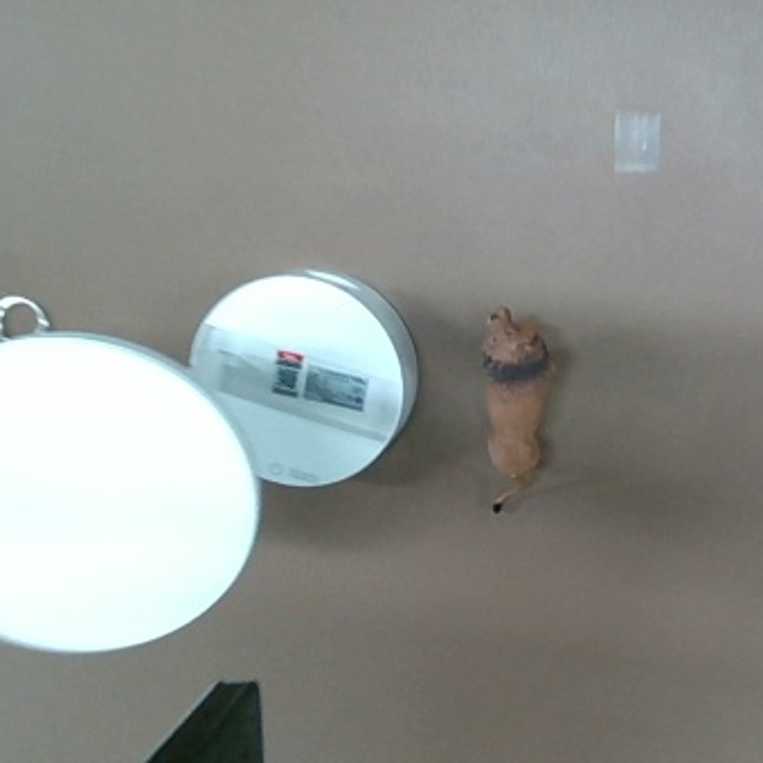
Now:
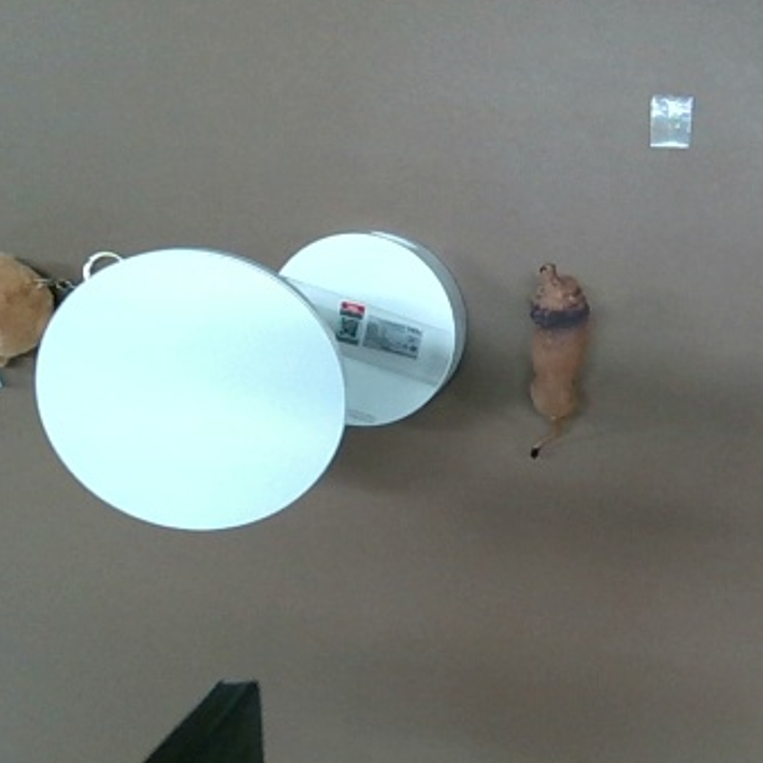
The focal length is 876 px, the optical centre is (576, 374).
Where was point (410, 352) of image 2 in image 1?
[355, 403]
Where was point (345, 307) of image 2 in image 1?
[281, 356]
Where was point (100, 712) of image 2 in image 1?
out of view
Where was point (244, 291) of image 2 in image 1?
[127, 382]
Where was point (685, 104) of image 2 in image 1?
[652, 123]
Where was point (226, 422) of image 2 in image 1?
[116, 531]
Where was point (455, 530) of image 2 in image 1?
[414, 590]
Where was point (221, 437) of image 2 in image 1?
[112, 548]
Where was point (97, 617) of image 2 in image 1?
[29, 691]
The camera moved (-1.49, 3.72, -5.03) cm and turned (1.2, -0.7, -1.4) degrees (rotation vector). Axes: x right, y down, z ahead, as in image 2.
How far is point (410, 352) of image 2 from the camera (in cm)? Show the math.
Same point in image 1: (355, 403)
Lens distortion: small
Corrected for the turn = (355, 403) rotated by (-1.2, 0.7, 1.4) degrees = (365, 416)
Shift in y = 416 - 352 = 64 px
Pixels from centre = 416 - 374 = 42 px
Depth = (focal length · move down - pixels from centre · move ahead) / shift = (876 · 3.72 - 42 · (-5.03)) / 64 = (3258.72 - (-211.26)) / 64 = 3469.98 / 64 = 54.2 cm
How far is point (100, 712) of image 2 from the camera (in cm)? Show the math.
Same point in image 1: out of view, so can't triangulate
Depth ≈ 62.6 cm
